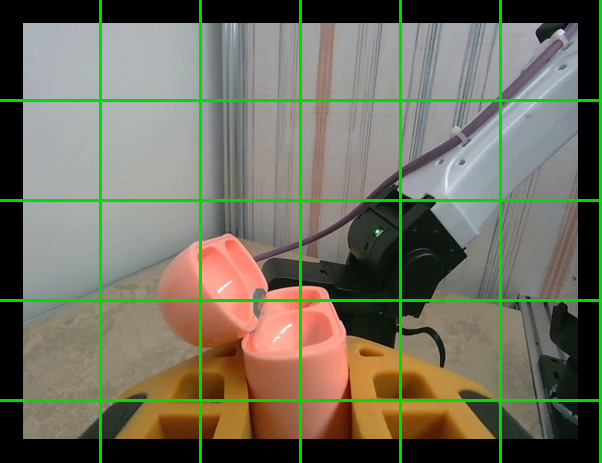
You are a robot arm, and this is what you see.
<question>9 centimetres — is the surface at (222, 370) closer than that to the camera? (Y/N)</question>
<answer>Y.</answer>
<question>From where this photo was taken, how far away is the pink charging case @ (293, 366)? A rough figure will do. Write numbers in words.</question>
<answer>Six centimetres.</answer>
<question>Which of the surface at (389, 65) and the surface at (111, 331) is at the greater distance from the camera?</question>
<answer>The surface at (389, 65).</answer>
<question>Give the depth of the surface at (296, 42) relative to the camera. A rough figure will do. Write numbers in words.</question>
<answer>Seventy-eight centimetres.</answer>
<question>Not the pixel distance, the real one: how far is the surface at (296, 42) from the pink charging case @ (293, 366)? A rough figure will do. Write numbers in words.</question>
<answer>Eighty-five centimetres.</answer>
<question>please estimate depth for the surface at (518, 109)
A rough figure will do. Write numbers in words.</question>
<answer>Twenty-five centimetres.</answer>
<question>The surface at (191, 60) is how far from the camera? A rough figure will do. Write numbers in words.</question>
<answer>Eighty-two centimetres.</answer>
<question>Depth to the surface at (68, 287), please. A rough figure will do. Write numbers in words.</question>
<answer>Sixty-eight centimetres.</answer>
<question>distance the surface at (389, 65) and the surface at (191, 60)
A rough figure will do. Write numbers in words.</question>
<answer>Forty-seven centimetres.</answer>
